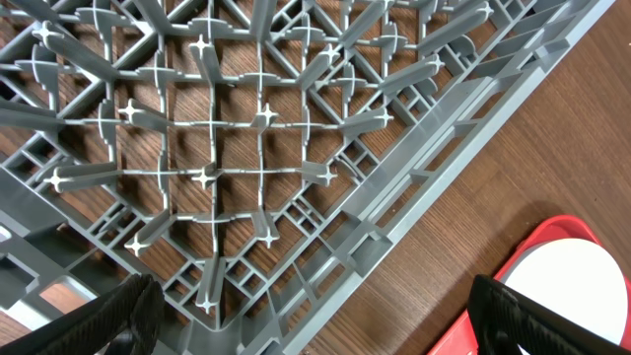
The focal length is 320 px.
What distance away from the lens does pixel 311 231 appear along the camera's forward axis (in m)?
0.286

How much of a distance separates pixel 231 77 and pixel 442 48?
196 millimetres

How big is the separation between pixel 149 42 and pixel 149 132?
6.8 centimetres

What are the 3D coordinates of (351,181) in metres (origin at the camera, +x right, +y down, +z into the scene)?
(0.034, 0.003, 0.298)

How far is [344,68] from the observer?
27.5 centimetres

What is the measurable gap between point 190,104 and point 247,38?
0.237 feet

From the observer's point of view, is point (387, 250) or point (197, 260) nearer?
point (387, 250)

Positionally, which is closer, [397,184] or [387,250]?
[387,250]

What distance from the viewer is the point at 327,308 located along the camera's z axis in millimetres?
196

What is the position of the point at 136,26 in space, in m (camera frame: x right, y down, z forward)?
(-0.133, -0.114, 0.236)

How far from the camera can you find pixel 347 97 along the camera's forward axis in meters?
0.270

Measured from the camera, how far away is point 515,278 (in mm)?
344

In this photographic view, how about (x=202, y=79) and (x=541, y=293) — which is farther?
(x=541, y=293)

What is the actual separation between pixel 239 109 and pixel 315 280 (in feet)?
0.503

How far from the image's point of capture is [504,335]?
7.9cm

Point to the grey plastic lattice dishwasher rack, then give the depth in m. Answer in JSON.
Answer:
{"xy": [247, 148], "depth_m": 0.278}

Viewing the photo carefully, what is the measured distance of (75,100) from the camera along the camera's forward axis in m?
0.229

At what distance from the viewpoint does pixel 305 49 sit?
10.33 inches
